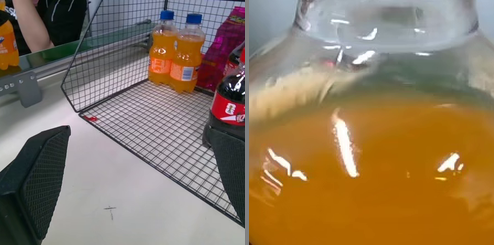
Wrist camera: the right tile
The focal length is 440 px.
distance camera the surface at (323, 232)
Reply in plain English. Answer: 6.0cm or so.
please estimate depth for the surface at (278, 169)
Reply in plain English. Answer: Somewhere near 5.9cm.
How far does the camera sit from the surface at (368, 1)? Reply in plain English. Answer: Its depth is about 6.0cm.
